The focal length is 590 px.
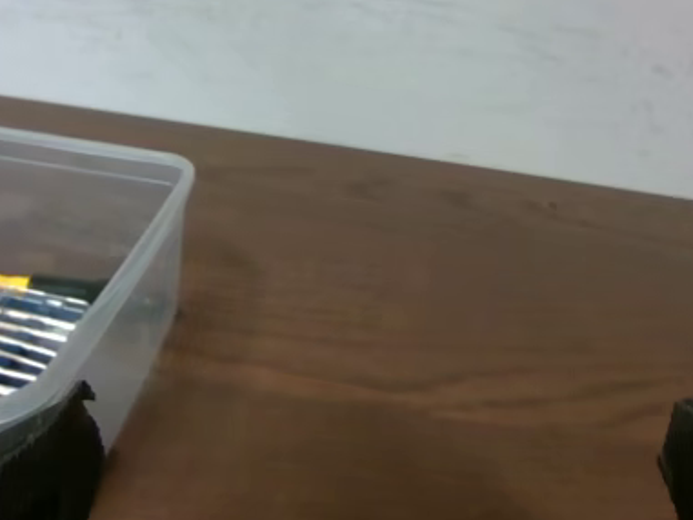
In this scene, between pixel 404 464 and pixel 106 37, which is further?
pixel 106 37

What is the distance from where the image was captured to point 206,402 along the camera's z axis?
317 millimetres

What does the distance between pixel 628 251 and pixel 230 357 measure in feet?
1.18

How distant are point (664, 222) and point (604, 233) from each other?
0.279ft

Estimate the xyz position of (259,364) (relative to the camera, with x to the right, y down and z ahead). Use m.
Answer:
(-0.050, 0.060, 0.345)

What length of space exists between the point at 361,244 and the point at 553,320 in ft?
0.51

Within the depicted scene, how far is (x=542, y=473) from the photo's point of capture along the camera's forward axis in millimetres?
304

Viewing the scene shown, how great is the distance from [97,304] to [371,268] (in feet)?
0.80

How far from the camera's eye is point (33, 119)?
0.57m

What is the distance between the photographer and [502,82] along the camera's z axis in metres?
0.56

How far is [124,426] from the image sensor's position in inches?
11.74

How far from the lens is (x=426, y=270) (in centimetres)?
44.7

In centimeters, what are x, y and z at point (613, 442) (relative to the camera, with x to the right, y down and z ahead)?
(14.9, 10.2, 32.5)

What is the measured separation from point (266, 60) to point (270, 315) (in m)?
0.28

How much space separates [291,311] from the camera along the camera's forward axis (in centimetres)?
38.7

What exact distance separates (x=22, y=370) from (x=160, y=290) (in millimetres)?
76

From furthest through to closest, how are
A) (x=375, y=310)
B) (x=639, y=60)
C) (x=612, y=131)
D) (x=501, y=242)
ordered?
(x=612, y=131) > (x=639, y=60) > (x=501, y=242) > (x=375, y=310)

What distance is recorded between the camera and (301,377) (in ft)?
1.12

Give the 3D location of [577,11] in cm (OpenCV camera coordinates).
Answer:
(21.1, -22.7, 51.7)

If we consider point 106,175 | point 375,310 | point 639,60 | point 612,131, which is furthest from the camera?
point 612,131

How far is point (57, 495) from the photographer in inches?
3.52

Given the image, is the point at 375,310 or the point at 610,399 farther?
the point at 375,310

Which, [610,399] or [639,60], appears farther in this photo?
[639,60]
